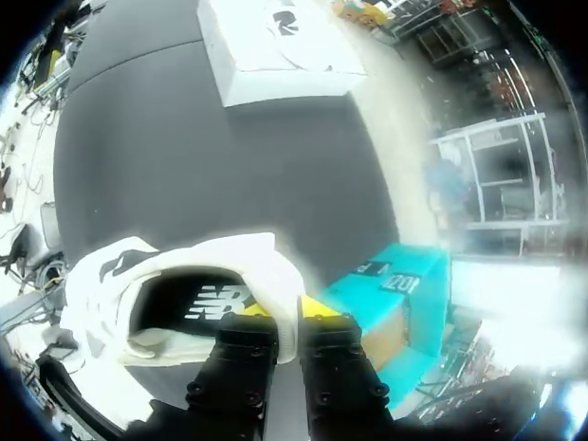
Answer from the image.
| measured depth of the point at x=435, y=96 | 237.5 cm |
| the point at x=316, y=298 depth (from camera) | 35.6 cm |
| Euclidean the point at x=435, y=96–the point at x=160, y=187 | 408.5 cm |
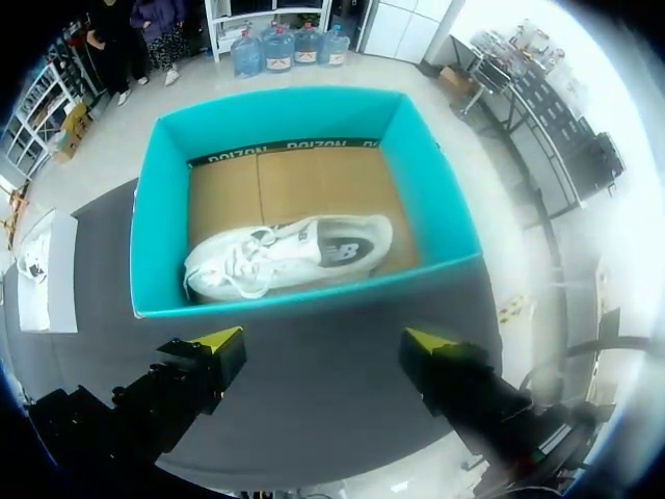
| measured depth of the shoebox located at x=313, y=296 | 18.7 cm |
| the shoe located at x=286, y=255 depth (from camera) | 24.1 cm |
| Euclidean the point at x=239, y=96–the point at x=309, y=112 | 11.7 cm |
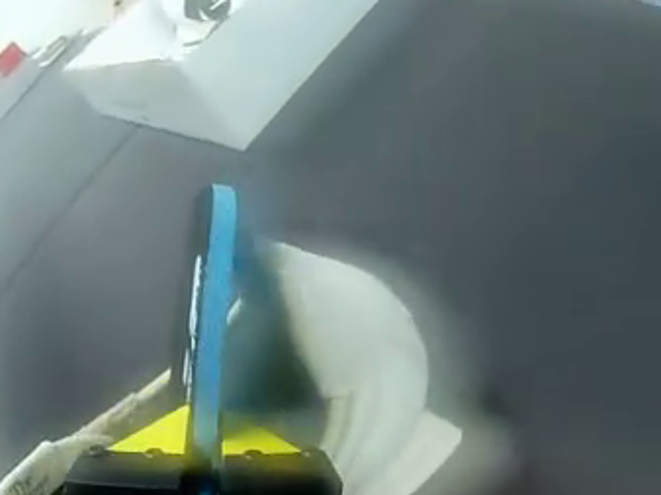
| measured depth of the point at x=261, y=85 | 32.7 cm |
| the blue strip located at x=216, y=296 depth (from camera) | 9.4 cm |
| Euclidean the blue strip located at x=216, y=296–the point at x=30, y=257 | 46.2 cm |
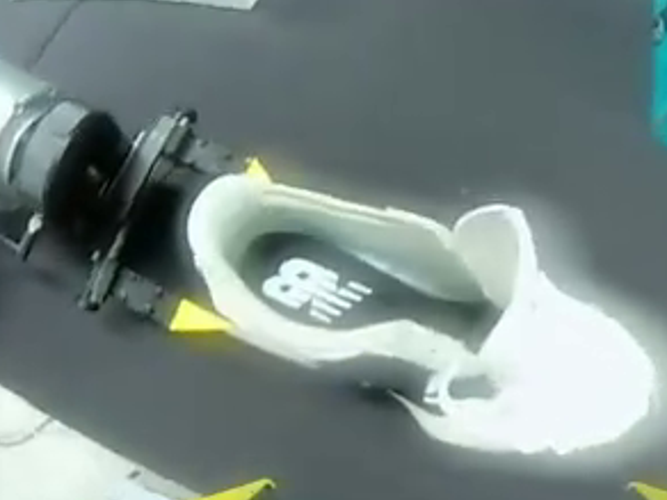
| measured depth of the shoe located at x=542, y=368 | 23.6 cm |
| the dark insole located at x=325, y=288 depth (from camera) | 28.2 cm |
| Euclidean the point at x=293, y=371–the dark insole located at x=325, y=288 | 6.3 cm |
